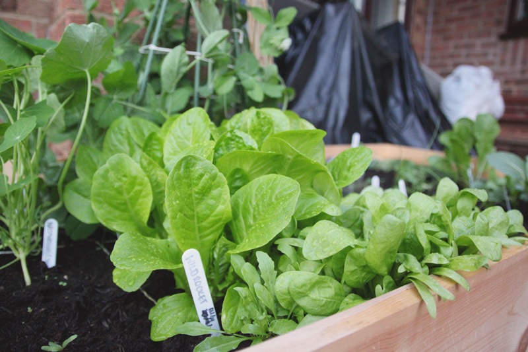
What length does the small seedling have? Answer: 0.040 metres.
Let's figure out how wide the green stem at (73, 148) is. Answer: 0.006 metres.
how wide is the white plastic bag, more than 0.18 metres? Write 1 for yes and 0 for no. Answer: 1
